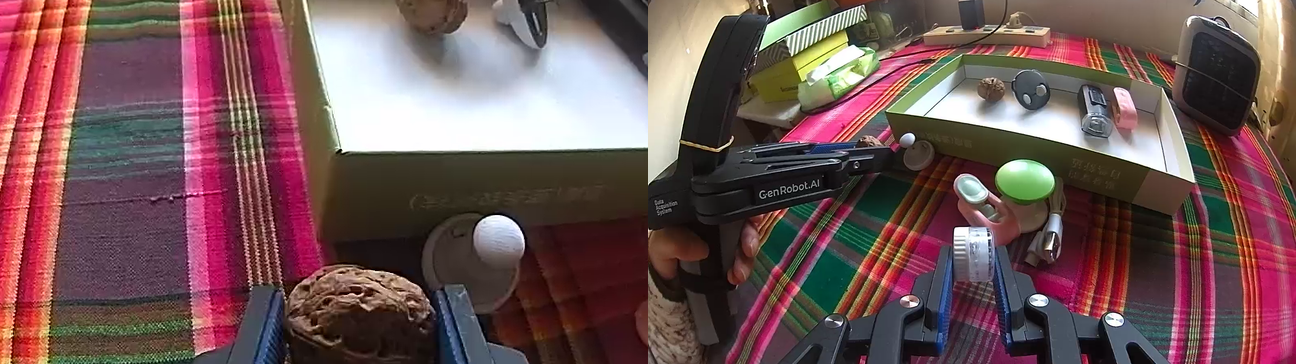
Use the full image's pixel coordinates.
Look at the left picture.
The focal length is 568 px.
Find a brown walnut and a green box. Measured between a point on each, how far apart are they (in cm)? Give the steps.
Brown walnut: pixel (358, 331), depth ≈ 10.3 cm
Green box: pixel (539, 182), depth ≈ 14.1 cm
Offset across the image ≈ 5.4 cm
Depth offset = 14.1 - 10.3 = 3.8 cm
Straight-line distance = sqrt(offset across the image^2 + depth offset^2) = sqrt(5.4^2 + 3.8^2) = 6.6 cm
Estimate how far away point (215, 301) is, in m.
0.133
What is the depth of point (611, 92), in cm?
21.4
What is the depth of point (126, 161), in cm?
15.5
